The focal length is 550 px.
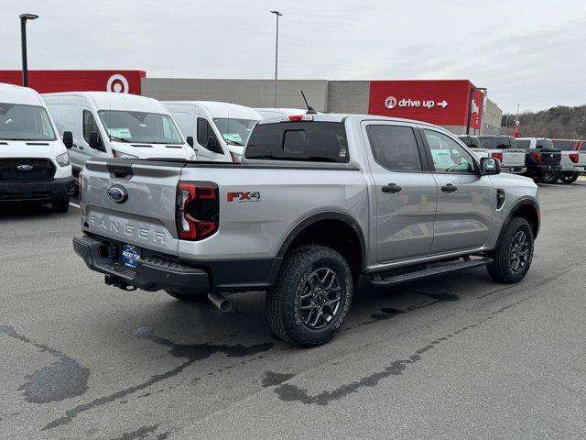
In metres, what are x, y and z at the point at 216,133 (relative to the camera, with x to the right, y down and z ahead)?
(-2.04, -2.31, 14.69)

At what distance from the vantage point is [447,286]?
6168 mm

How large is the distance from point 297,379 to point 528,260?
397cm

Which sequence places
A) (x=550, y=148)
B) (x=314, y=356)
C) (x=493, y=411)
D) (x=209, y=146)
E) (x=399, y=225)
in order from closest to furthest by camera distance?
(x=493, y=411), (x=314, y=356), (x=399, y=225), (x=209, y=146), (x=550, y=148)

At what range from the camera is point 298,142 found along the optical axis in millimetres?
5000

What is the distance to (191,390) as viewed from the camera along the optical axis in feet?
11.4

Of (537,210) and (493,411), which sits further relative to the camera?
(537,210)

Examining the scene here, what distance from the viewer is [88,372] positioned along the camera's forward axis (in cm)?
367

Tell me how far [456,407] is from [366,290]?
2637 mm

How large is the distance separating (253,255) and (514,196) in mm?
3643

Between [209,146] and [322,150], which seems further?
[209,146]

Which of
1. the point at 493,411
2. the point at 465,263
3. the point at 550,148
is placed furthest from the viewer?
the point at 550,148

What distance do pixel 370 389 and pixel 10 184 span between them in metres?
7.94

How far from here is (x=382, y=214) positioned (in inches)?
181

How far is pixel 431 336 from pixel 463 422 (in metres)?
1.38

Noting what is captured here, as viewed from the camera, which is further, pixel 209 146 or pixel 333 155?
pixel 209 146

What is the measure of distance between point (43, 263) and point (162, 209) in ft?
12.2

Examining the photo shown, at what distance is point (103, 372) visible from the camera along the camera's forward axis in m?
3.68

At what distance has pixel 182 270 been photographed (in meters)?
3.54

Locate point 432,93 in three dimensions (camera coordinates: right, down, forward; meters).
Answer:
(10.39, -9.44, 41.03)

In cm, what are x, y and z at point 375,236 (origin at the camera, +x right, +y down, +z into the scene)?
(69, 14, 459)

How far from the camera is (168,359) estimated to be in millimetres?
3926

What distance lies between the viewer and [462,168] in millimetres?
5551
